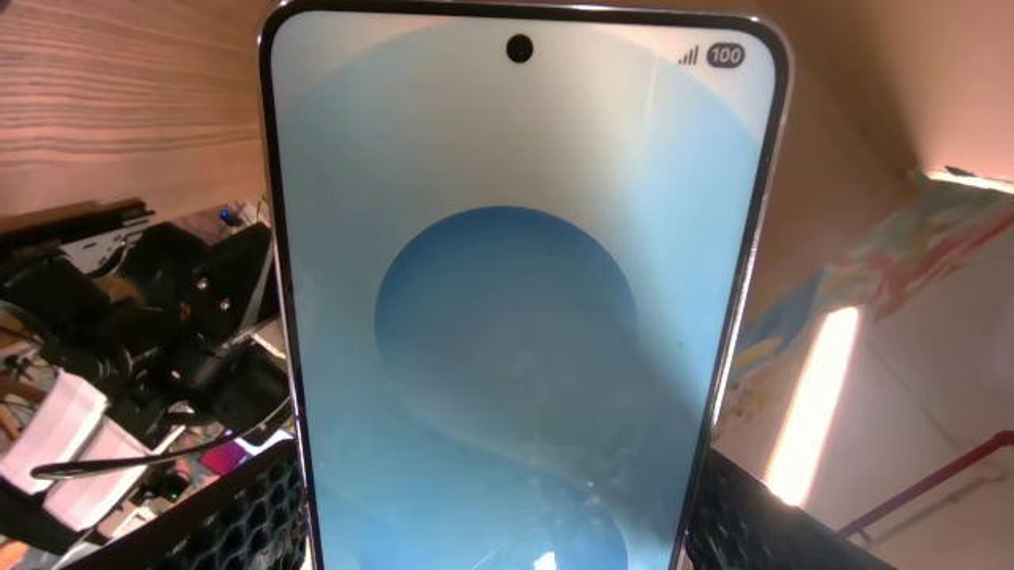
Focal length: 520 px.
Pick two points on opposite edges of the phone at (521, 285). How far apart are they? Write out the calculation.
Real size ≈ 6.9 cm
Edge pixels: (281, 285), (745, 285)
Apparent size = 745 − 281 = 464 px
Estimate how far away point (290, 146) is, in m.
0.07
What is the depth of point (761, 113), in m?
0.07
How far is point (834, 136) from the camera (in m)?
0.84
